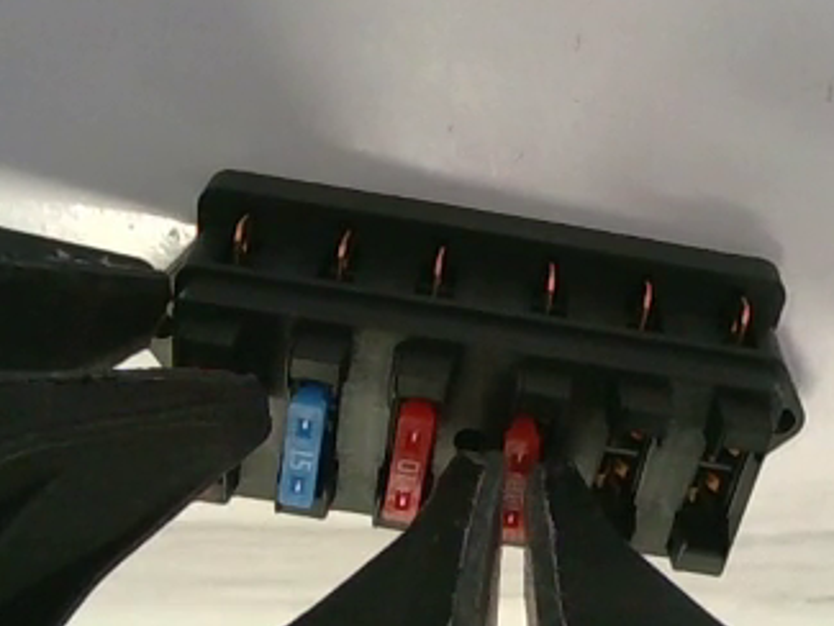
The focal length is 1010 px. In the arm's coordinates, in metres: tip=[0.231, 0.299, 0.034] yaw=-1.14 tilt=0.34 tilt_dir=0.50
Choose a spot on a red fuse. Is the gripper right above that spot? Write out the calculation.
Red fuse: at (519, 450)
Going straight down, the gripper lands at: (495, 442)
Gap right in the image ~ 0.004 m
Gap up in the image ~ 0.006 m
Image right, in the arm's axes = (cos(yaw), sin(yaw)) = (cos(-1.14), sin(-1.14)) = (0.418, -0.909)
Image up, in the arm's axes = (-sin(yaw), cos(yaw)) = (0.909, 0.418)
Move = gap right * image right + gap up * image up = 0.004 * (0.418, -0.909) + 0.006 * (0.909, 0.418) = (0.007, -0.001) m
New position = tip + move = (0.231, 0.299) + (0.007, -0.001) = (0.238, 0.298) m
Length of the move = sqrt(0.007**2 + (-0.001)**2) = 0.007 m
Lined up (within 0.02 m)? 0.007 < 0.02, so yes
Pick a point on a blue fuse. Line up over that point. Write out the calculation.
Blue fuse: at (309, 404)
Going straight down, the gripper lands at: (495, 442)
Gap right in the image ~ -0.027 m
Gap up in the image ~ 0.010 m
Image right, in the arm's axes = (cos(yaw), sin(yaw)) = (cos(-1.14), sin(-1.14)) = (0.418, -0.909)
Image up, in the arm's axes = (-sin(yaw), cos(yaw)) = (0.909, 0.418)
Move = gap right * image right + gap up * image up = -0.027 * (0.418, -0.909) + 0.010 * (0.909, 0.418) = (-0.002, 0.029) m
New position = tip + move = (0.231, 0.299) + (-0.002, 0.029) = (0.229, 0.328) m
Length of the move = sqrt((-0.002)**2 + 0.029**2) = 0.029 m
Lined up already (within 0.02 m)? 0.029 >= 0.02, so no
